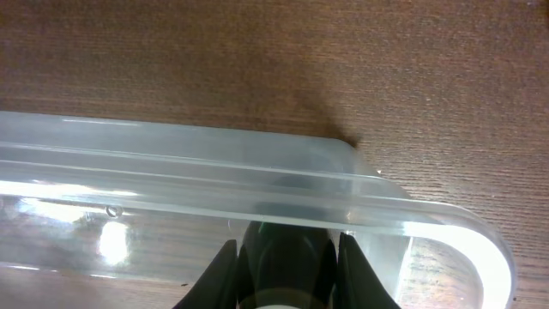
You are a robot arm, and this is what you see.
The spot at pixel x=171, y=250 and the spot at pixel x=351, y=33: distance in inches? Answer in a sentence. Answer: The spot at pixel x=171, y=250 and the spot at pixel x=351, y=33 sit about 6.8in from each other.
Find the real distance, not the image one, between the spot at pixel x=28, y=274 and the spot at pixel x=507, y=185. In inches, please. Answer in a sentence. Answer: The actual distance between the spot at pixel x=28, y=274 and the spot at pixel x=507, y=185 is close to 12.8in.
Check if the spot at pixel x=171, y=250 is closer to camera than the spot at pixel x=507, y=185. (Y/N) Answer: N
